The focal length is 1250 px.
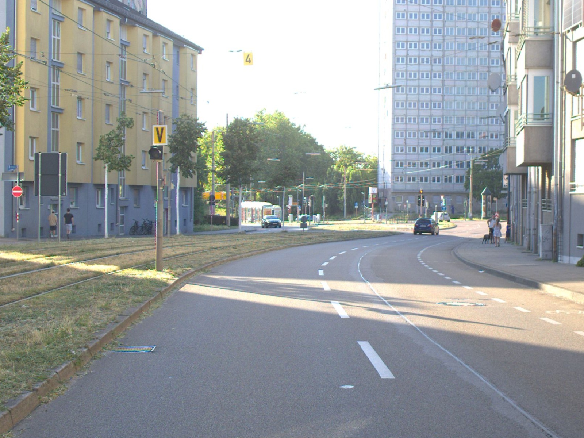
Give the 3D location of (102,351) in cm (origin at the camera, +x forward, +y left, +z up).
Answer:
(1203, 183, -127)

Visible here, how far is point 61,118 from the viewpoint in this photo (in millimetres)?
74882

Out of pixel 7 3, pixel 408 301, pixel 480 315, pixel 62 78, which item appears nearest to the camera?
pixel 480 315

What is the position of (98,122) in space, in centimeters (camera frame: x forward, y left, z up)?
(7908, 1225, 610)

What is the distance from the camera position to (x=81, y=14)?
76610mm

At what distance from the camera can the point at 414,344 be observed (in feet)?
44.5

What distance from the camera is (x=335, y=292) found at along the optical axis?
71.1 feet

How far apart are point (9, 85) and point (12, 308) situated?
2493cm

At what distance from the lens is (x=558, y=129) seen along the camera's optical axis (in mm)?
39506

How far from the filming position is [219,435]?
8200mm

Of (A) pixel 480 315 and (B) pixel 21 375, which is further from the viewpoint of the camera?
(A) pixel 480 315

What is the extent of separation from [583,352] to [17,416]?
6803mm

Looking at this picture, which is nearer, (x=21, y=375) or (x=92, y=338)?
(x=21, y=375)

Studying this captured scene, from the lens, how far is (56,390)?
9642 millimetres

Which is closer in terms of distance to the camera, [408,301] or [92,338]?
[92,338]

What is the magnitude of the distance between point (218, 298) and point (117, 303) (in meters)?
3.63

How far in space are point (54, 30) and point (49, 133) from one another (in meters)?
5.96

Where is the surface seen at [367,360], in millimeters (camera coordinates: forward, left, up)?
(12100, -729, -1363)

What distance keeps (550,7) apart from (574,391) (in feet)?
110

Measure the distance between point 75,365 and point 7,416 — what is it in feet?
8.03

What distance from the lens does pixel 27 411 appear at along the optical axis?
28.1 ft

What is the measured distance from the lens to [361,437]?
324 inches

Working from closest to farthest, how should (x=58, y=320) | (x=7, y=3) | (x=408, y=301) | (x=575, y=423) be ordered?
(x=575, y=423) → (x=58, y=320) → (x=408, y=301) → (x=7, y=3)
